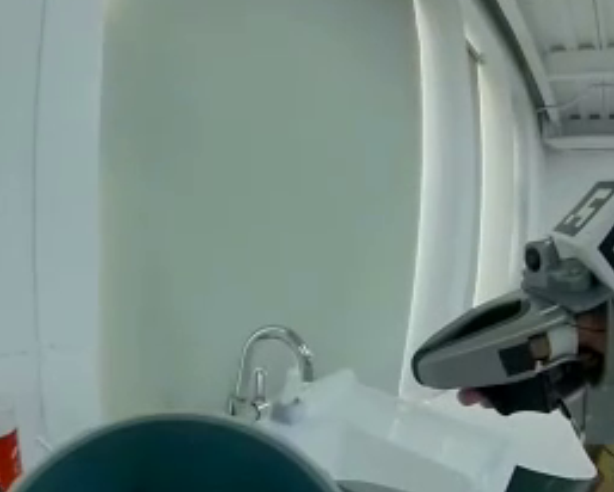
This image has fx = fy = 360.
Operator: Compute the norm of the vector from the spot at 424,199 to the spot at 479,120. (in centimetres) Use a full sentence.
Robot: In the real scene, the spot at 424,199 and the spot at 479,120 are separated by 50.6 centimetres, point to point.
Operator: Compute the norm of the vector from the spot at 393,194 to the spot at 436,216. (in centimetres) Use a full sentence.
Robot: In the real scene, the spot at 393,194 and the spot at 436,216 are separated by 34.8 centimetres, point to point.
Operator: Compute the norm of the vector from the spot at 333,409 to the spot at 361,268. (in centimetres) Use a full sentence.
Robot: In the real scene, the spot at 333,409 and the spot at 361,268 are separated by 59.7 centimetres, point to point.
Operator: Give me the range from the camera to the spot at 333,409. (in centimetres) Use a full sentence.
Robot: The spot at 333,409 appears at a camera distance of 86.0 centimetres.
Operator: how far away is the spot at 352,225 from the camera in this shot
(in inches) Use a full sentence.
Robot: The spot at 352,225 has a depth from the camera of 50.7 inches.
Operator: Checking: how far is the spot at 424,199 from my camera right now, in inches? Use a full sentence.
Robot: In this image, the depth of the spot at 424,199 is roughly 70.5 inches.
